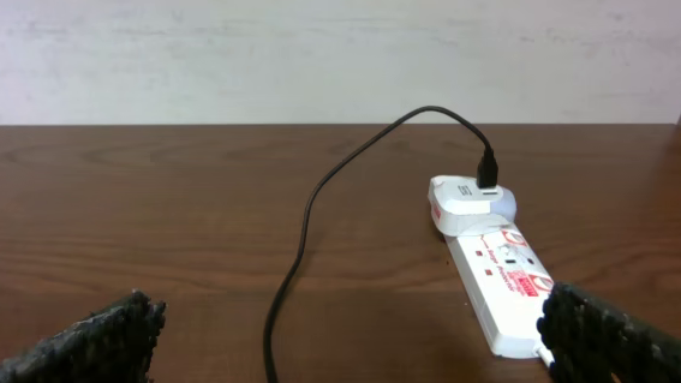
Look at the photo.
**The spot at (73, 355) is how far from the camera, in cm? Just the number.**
6.8

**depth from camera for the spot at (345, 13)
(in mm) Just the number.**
534

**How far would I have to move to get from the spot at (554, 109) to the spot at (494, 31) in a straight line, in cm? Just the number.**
17.0

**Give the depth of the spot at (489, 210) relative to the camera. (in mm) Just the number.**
357

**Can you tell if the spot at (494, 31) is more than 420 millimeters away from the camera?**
Yes.

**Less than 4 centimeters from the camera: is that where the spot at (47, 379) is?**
No.

